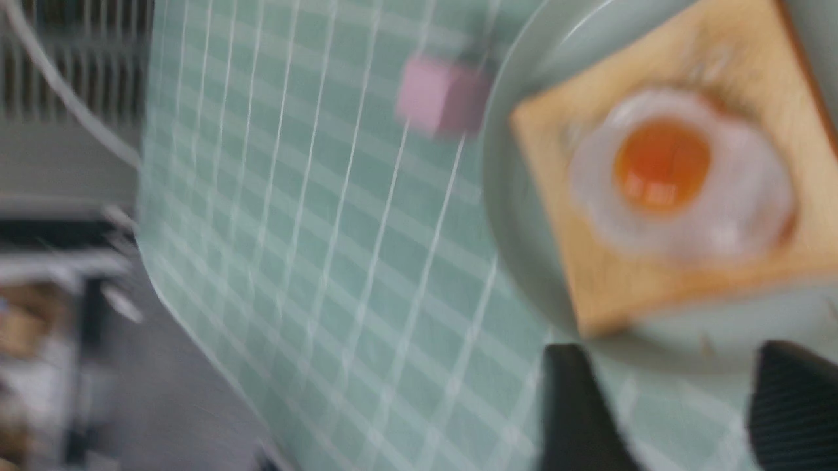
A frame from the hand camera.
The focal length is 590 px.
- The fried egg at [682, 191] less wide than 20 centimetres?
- yes
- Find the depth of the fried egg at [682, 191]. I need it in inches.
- About 8.6 inches.
